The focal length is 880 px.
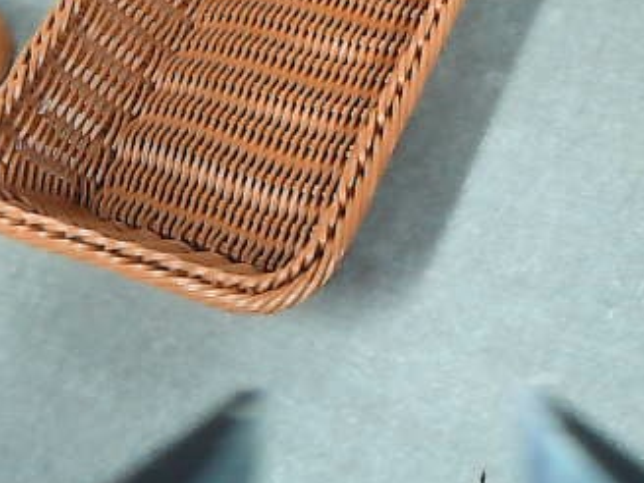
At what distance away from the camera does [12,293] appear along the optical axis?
1.486ft

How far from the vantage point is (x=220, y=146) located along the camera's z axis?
443 millimetres

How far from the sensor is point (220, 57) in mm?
470

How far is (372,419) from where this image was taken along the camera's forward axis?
14.79 inches

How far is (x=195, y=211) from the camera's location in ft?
1.413

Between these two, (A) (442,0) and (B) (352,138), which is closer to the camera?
(A) (442,0)

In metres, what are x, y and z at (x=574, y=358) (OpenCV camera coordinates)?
(0.105, 0.049, 0.363)

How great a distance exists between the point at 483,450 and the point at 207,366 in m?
0.131

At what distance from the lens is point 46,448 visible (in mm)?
410

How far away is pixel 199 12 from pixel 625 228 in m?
0.257

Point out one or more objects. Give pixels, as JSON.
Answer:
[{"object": "basket", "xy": [354, 142]}]

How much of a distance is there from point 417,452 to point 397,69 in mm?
161

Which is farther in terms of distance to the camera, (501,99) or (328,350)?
(501,99)

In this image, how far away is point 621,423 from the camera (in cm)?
34.7

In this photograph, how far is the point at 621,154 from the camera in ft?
1.305

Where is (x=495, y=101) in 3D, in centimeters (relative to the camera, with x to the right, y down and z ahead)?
(8.5, -6.9, 42.8)

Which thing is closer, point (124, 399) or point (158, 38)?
point (124, 399)

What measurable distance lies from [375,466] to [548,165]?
0.158 m
